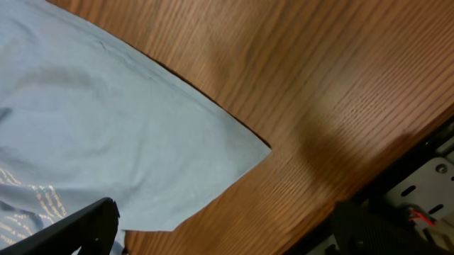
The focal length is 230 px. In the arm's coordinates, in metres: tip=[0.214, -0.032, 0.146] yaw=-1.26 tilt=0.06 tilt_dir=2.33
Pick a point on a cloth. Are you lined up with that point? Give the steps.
Cloth: at (114, 133)
Going straight down, the gripper lands at: (234, 93)
Error right in the picture ~ -0.139 m
Error up in the picture ~ -0.052 m
Picture right, in the arm's axes = (cos(yaw), sin(yaw)) = (cos(-1.26), sin(-1.26)) = (0.306, -0.952)
Picture up, in the arm's axes = (-sin(yaw), cos(yaw)) = (0.952, 0.306)
Move = error right * picture right + error up * picture up = -0.139 * (0.306, -0.952) + (-0.052) * (0.952, 0.306) = (-0.092, 0.116) m
New position = tip + move = (0.214, -0.032) + (-0.092, 0.116) = (0.122, 0.084) m
Length of the move = sqrt((-0.092)**2 + 0.116**2) = 0.148 m
Lined up (within 0.02 m)? 0.148 >= 0.02, so no
